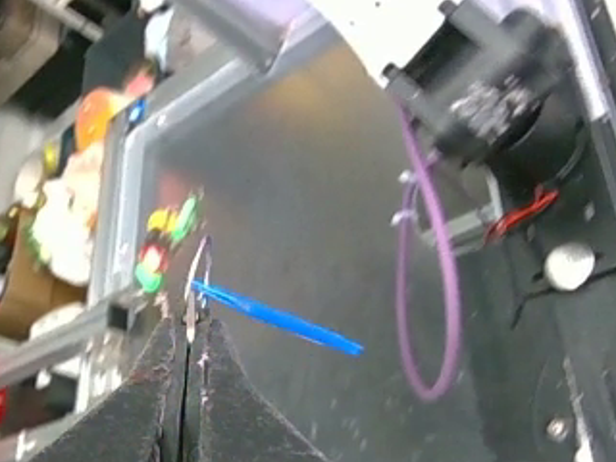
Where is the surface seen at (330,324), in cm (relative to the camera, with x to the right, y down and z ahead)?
(1.7, 7.5, 61.1)

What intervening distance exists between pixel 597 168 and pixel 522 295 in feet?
0.307

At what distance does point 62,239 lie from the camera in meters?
1.964

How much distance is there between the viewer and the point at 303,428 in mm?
586

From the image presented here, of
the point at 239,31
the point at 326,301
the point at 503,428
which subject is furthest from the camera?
the point at 239,31

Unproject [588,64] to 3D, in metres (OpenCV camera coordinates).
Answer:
(0.193, -0.116, 0.548)

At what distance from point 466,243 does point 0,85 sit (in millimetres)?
2502

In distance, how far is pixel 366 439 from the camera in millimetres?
545

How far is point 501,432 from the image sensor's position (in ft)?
1.583

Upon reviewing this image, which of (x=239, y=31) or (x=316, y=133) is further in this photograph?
(x=239, y=31)

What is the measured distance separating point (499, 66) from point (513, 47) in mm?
12

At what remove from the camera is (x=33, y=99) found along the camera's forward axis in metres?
2.798

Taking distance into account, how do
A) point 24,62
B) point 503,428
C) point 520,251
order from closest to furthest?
point 503,428
point 520,251
point 24,62

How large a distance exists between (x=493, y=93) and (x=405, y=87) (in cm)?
4.8

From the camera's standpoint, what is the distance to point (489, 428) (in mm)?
488

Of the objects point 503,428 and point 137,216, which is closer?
point 503,428

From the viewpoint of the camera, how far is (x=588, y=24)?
0.561m

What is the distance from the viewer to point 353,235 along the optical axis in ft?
2.065

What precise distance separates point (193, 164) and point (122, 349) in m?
0.214

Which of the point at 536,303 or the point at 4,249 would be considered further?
the point at 4,249

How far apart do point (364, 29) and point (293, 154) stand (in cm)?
28.2

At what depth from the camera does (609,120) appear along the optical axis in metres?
0.521

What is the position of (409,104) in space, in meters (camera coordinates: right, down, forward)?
(0.056, -0.072, 0.439)
